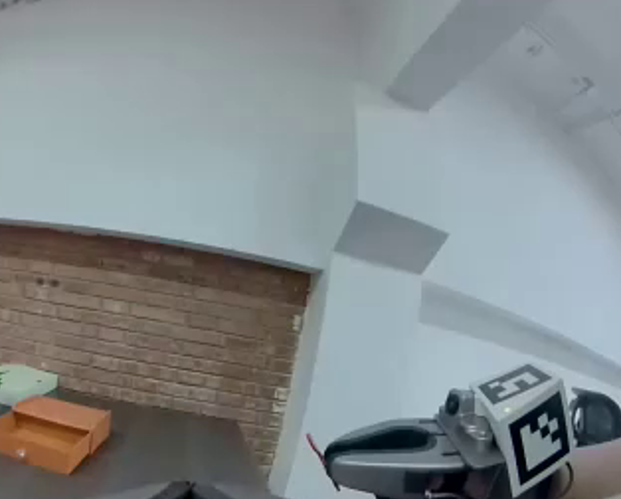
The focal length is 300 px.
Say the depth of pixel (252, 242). 1142 millimetres.
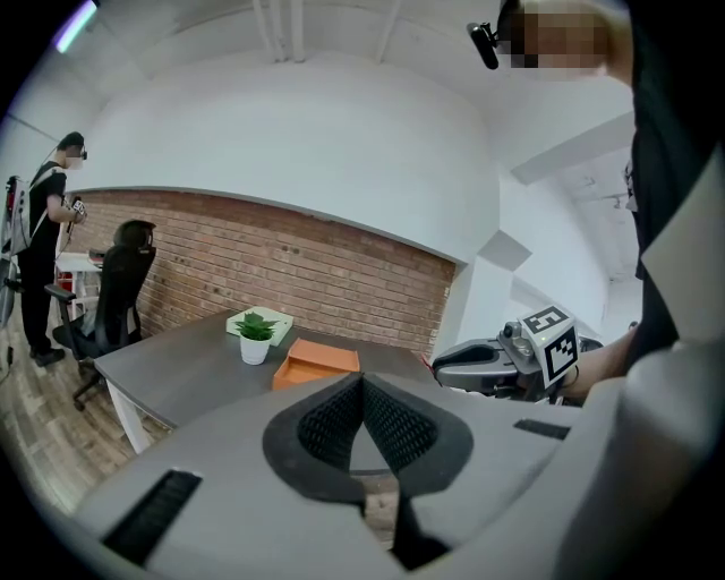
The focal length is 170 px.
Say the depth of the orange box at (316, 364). 540 millimetres.
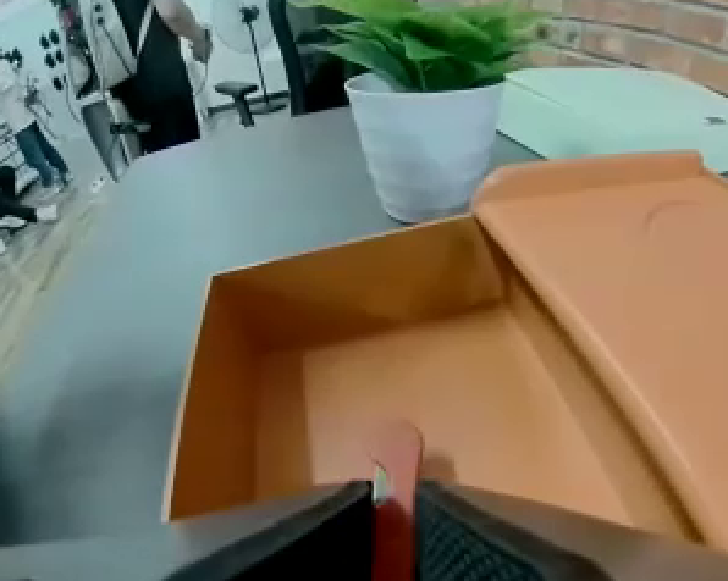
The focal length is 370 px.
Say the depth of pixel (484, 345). 177 millimetres.
